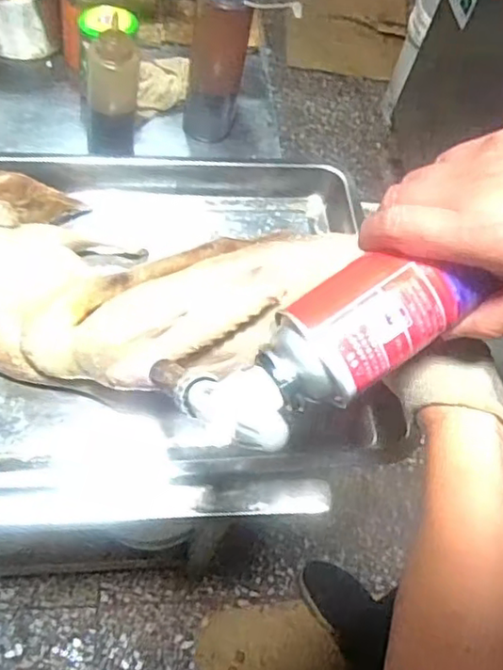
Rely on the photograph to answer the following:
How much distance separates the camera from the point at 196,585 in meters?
1.294

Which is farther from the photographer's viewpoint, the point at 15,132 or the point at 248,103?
the point at 248,103

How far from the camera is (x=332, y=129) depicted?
2035 millimetres

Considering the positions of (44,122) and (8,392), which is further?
(44,122)

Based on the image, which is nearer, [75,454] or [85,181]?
[75,454]

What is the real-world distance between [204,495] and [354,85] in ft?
6.108

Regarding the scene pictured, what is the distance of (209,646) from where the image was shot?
1.237m

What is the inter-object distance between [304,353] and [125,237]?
47.4cm

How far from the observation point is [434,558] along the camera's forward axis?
13.84 inches

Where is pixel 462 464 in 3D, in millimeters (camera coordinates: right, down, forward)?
(122, 75, 375)

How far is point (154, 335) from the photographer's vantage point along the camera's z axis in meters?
0.541

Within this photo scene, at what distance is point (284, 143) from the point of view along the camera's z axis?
197.2cm

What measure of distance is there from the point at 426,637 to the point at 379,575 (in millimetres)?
1083

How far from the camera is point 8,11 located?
81.4 centimetres

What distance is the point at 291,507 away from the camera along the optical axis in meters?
0.627

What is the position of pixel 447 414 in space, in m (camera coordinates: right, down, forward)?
(0.123, 0.050, 0.405)

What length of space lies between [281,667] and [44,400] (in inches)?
33.56

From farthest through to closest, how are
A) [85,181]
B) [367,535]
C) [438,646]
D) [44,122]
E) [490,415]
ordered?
[367,535], [44,122], [85,181], [490,415], [438,646]

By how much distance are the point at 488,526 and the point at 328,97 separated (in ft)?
6.421

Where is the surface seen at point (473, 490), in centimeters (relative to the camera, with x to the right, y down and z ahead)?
(12.5, 8.8, 36.6)

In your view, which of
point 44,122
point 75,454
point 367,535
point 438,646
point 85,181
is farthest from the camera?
point 367,535

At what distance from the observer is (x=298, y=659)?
48.36 inches

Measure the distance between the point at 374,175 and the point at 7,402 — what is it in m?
1.610
